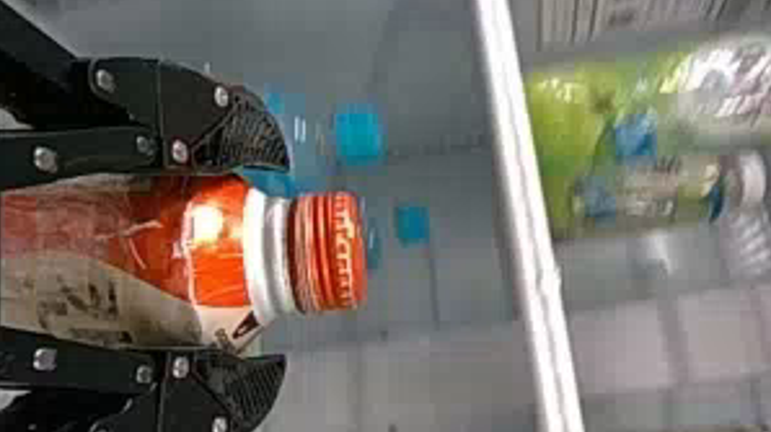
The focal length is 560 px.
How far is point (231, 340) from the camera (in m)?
0.158
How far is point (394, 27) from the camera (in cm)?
41.0
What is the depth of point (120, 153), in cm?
12.3
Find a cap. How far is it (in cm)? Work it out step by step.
Position in the image: (332, 252)
Endpoints: (288, 254), (363, 248)
Apparent size = sqrt((363 - 288)^2 + (254 - 248)^2) = 75 px
Real size ≈ 2.1 cm
Distance from the camera = focal length * real size / apparent size = 560 * 2.1 / 75 = 15.7 cm
